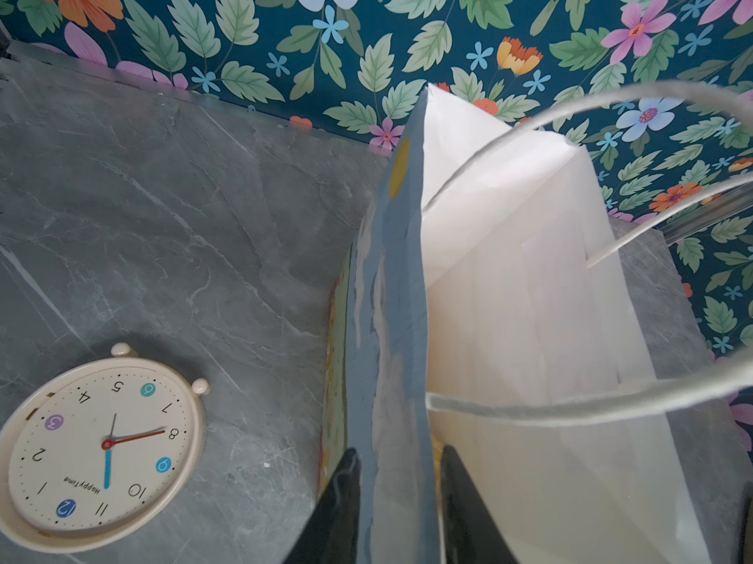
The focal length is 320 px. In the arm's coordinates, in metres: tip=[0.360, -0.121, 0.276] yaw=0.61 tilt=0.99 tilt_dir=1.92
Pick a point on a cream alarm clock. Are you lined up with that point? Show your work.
Cream alarm clock: at (95, 453)
Spot straight below the gripper: (399, 467)
Gap right in the image ≈ -0.154 m
Gap up in the image ≈ 0.006 m
Image right, in the arm's axes = (cos(yaw), sin(yaw)) = (cos(0.61), sin(0.61)) = (0.820, 0.573)
Image up, in the arm's axes = (-sin(yaw), cos(yaw)) = (-0.573, 0.820)
Move = gap right × image right + gap up × image up = -0.154 × (0.820, 0.573) + 0.006 × (-0.573, 0.820) = (-0.130, -0.083) m
New position = tip + move = (0.360, -0.121) + (-0.130, -0.083) = (0.230, -0.204) m
Length of the move = √((-0.130)² + (-0.083)²) = 0.154 m
Lined up (within 0.02 m)? 0.154 ≥ 0.02, so no
